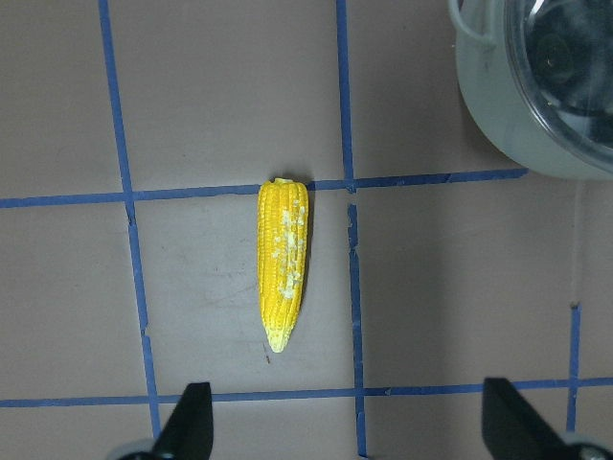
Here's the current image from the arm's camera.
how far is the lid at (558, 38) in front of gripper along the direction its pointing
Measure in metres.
0.258
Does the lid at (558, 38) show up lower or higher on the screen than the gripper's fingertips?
higher
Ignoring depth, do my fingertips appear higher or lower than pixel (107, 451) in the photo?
higher
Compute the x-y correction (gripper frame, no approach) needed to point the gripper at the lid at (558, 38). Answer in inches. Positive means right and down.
8.4, -8.1
